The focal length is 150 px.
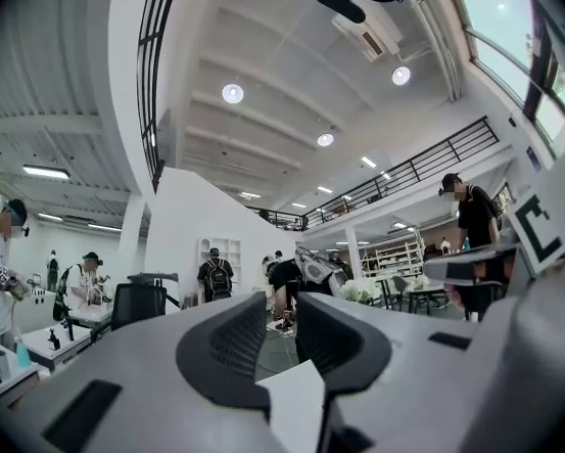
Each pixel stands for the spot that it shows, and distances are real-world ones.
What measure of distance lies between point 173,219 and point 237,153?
478.9cm

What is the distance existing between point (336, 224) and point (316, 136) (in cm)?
399.3

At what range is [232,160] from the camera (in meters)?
7.011

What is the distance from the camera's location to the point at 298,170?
8.315 m

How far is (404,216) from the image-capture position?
5.023 m

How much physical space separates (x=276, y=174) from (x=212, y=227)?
19.345 feet

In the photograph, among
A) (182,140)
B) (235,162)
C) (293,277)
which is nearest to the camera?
(293,277)

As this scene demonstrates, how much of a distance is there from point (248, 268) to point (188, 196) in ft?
7.881

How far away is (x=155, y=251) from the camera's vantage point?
284.3 cm

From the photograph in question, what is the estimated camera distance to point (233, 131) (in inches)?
217.79

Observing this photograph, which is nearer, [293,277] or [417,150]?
[293,277]

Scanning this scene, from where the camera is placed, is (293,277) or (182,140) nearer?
(293,277)

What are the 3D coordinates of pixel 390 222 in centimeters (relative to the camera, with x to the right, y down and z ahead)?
(451.4, -12.1, 569.2)

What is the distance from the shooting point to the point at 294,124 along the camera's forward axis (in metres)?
5.500

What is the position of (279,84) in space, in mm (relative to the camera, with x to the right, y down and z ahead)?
(-89, -4455, 3746)

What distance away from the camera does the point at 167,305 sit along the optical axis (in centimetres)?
174.5

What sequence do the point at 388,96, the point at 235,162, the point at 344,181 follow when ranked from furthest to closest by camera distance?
the point at 344,181 → the point at 235,162 → the point at 388,96

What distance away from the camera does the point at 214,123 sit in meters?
4.999

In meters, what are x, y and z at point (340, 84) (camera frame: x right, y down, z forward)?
(1.945, -4.653, 3.744)

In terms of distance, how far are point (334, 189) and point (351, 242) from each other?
196.11 inches

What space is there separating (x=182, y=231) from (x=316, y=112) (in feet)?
19.792

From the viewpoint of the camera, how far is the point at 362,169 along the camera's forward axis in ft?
23.805

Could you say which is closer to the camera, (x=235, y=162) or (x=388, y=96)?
(x=388, y=96)
